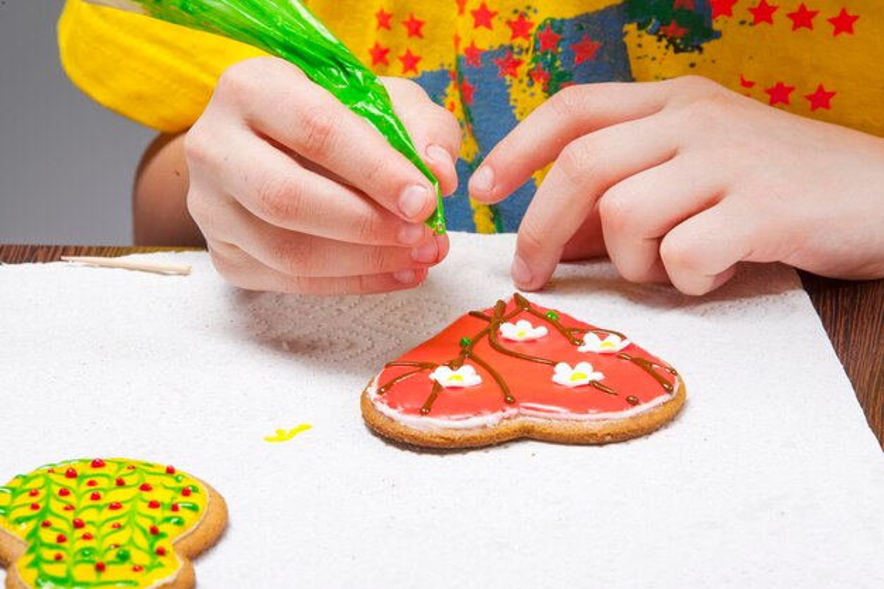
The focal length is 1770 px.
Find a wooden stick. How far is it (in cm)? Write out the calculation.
Location: (130, 264)
Endpoints: (61, 257), (189, 271)
Size in pixels = sqrt((189 - 61)**2 + (271 - 257)**2) = 129 px
Physical size ~ 4.8 cm
Depth = focal length * physical size / size in pixels = 1770 * 4.8 / 129 = 65.9 cm
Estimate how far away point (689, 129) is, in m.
0.615
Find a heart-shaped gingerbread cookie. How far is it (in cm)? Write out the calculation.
Location: (523, 384)
Endpoints: (365, 390), (681, 379)
Size in pixels = sqrt((681 - 365)**2 + (390 - 379)**2) = 316 px
Physical size ~ 9.5 cm
Depth = focal length * physical size / size in pixels = 1770 * 9.5 / 316 = 53.2 cm
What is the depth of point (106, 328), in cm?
60.2
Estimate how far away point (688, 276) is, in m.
0.601
